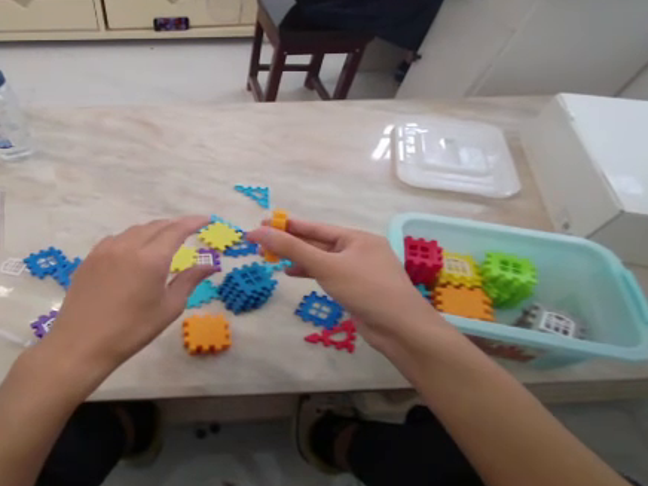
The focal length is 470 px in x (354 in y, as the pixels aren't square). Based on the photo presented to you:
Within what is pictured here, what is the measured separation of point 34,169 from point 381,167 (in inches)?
23.84

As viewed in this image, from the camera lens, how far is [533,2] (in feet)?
3.243

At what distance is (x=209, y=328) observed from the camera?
56.3 cm

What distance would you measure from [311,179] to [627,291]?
42.3 centimetres

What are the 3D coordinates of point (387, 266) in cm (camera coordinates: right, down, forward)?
(4.0, 2.0, 38.0)

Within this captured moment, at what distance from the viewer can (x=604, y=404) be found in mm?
1228

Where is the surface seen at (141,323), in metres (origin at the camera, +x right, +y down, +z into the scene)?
(-0.122, 0.073, 0.311)

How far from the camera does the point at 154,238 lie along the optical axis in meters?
0.335

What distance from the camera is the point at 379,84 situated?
1847 millimetres

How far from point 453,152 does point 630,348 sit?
0.488 metres

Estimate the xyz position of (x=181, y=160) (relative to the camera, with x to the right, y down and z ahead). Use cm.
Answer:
(-24.6, -18.8, 77.8)

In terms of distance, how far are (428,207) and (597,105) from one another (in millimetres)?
360

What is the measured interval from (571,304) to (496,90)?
2.350 ft

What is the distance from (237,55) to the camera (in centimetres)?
179.3

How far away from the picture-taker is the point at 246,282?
615mm

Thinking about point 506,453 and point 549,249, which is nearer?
point 506,453

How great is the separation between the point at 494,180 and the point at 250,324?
0.541 metres

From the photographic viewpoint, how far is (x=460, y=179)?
0.879 meters

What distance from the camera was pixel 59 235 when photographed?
0.619 meters
